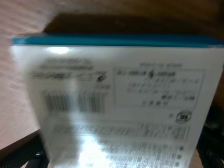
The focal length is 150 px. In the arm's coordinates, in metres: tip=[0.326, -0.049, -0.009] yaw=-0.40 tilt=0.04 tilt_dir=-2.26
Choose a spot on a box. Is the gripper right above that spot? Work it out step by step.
Box: pixel (119, 102)
Where the gripper would land: (121, 138)
Offset right in the image ≈ 0.000 m
Offset up in the image ≈ 0.037 m
Image right, in the arm's axes = (cos(yaw), sin(yaw)) = (cos(-0.40), sin(-0.40)) = (0.921, -0.389)
Image up, in the arm's axes = (-sin(yaw), cos(yaw)) = (0.389, 0.921)
Move = offset right · image right + offset up · image up = 0.000 · (0.921, -0.389) + 0.037 · (0.389, 0.921) = (0.014, 0.034) m
Target = tip + move = (0.326, -0.049) + (0.014, 0.034) = (0.340, -0.015) m
Distance to move = √(0.014² + 0.034²) = 0.037 m
Lined up (within 0.02 m)? 0.037 ≥ 0.02, so no
